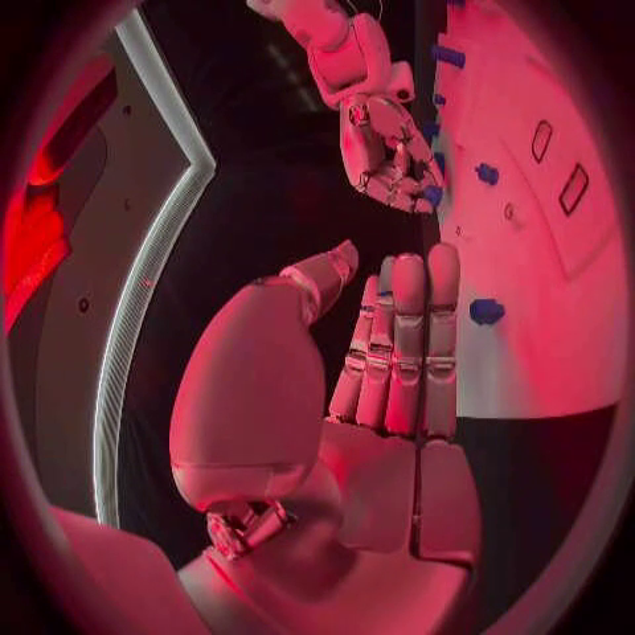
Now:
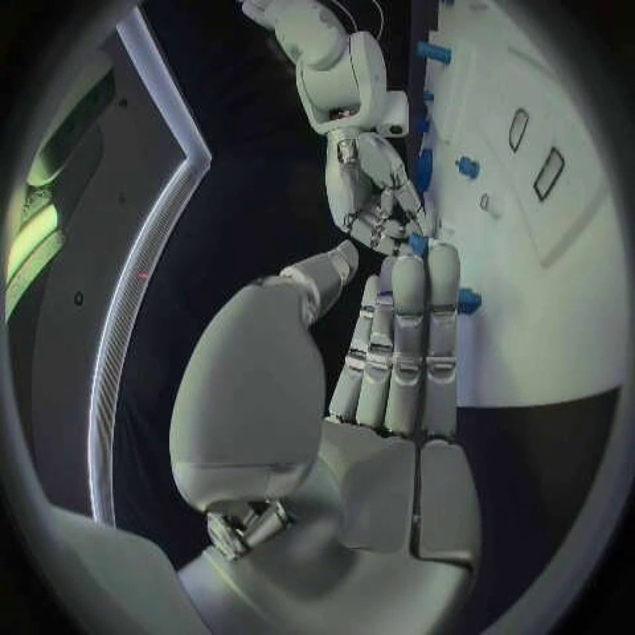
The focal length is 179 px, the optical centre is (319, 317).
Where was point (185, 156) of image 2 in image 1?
[189, 163]
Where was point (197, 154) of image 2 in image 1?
[201, 161]
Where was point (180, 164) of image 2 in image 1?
[184, 171]
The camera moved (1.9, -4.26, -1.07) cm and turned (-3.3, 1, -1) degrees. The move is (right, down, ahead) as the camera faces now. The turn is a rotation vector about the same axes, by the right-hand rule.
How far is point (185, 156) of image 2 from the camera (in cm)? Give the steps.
In image 1: (189, 163)
Lens distortion: too large to triangulate
Depth by eye ~ 96.4 cm
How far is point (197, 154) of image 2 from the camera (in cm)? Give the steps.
In image 1: (201, 161)
Lens distortion: too large to triangulate
Depth by eye ~ 101.2 cm
